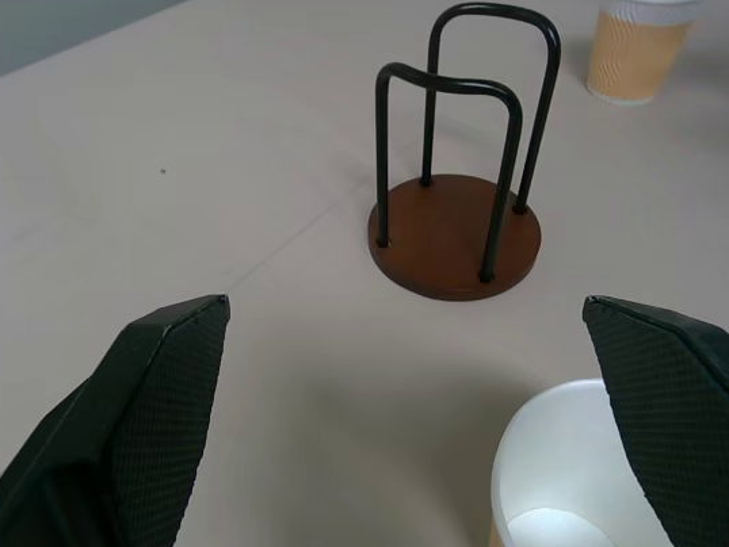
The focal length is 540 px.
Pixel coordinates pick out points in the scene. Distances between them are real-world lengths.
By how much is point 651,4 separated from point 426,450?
34.2cm

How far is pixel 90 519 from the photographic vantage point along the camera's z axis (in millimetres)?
58

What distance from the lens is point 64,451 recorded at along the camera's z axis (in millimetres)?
57

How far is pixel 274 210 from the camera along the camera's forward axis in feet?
1.204

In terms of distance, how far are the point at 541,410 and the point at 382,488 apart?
0.093 metres

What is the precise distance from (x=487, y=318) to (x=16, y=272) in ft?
0.987

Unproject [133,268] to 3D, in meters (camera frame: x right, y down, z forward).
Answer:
(-0.148, -0.003, 0.338)

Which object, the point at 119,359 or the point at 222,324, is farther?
the point at 222,324

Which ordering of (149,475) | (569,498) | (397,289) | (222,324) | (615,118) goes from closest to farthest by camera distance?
(149,475) < (222,324) < (569,498) < (397,289) < (615,118)

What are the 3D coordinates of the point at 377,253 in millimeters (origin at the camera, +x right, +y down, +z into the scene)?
(8, -12, 322)

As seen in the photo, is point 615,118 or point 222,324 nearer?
point 222,324

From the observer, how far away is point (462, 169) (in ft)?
1.249

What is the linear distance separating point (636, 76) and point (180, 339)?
0.443 meters

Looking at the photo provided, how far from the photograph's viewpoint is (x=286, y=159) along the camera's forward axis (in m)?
0.405

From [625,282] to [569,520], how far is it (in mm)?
145

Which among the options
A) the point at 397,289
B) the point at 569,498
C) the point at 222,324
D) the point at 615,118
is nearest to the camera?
the point at 222,324

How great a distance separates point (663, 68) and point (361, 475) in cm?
38.0

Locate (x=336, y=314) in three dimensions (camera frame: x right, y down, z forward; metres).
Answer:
(-0.016, 0.024, 0.305)

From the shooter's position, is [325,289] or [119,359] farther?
[325,289]

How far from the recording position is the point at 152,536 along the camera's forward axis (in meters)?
0.068

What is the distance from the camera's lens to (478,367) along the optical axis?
0.275 meters

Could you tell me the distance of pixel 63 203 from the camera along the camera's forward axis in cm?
38.8

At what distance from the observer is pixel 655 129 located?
0.410m
